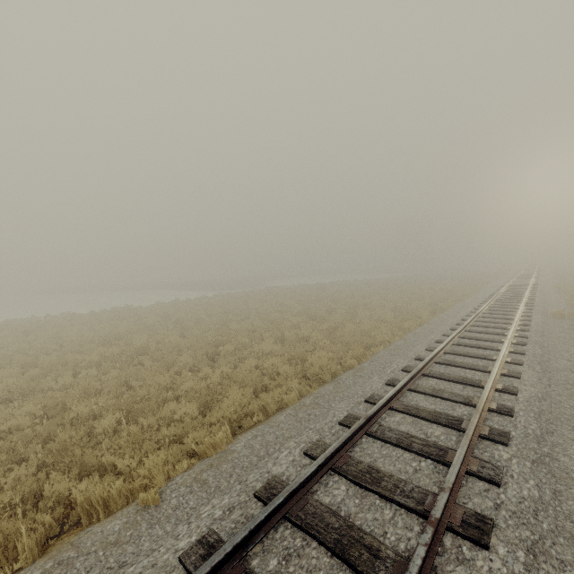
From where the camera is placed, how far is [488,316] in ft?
45.6

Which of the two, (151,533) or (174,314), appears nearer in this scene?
(151,533)

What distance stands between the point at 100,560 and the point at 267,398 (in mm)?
4089

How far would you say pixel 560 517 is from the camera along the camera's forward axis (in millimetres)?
3547

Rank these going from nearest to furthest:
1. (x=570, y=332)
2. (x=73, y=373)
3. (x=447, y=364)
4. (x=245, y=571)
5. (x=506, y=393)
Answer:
1. (x=245, y=571)
2. (x=506, y=393)
3. (x=447, y=364)
4. (x=73, y=373)
5. (x=570, y=332)

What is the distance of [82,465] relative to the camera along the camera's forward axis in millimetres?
5359

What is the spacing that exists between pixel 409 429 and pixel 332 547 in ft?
9.11

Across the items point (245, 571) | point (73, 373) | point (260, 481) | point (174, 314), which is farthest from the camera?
point (174, 314)

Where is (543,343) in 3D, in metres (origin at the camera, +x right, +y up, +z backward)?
(8.76, -1.95, -9.82)

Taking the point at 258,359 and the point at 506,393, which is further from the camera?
the point at 258,359

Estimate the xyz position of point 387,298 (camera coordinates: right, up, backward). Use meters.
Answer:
(8.33, -0.93, -23.70)

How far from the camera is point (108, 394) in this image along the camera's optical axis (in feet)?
27.3

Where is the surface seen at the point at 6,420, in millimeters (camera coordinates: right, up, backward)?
(-6821, -3241, -6984)

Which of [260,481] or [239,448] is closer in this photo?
[260,481]

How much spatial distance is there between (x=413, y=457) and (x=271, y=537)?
2468 mm

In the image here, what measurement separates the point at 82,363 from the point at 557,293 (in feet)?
97.9

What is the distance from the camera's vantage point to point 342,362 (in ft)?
32.6

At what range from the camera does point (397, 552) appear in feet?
9.88

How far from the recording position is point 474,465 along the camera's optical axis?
417 cm

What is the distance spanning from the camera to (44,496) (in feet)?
16.3

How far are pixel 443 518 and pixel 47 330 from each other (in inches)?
798

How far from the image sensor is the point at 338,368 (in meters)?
8.73
